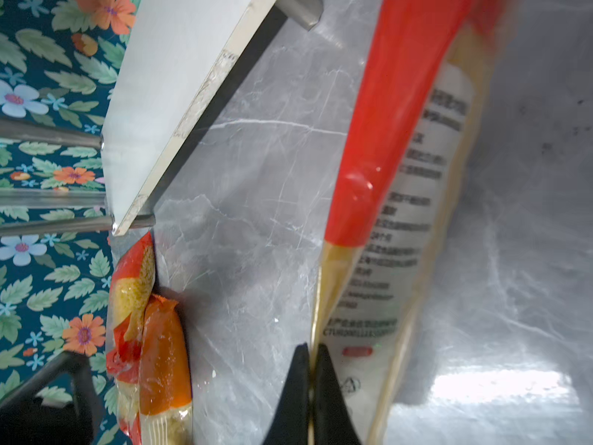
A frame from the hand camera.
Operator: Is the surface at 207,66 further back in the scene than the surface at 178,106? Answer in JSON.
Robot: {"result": false}
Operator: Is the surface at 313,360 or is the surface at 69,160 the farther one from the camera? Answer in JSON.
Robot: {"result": "surface at 69,160"}
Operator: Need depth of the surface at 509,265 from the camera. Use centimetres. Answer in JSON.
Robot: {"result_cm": 13.4}
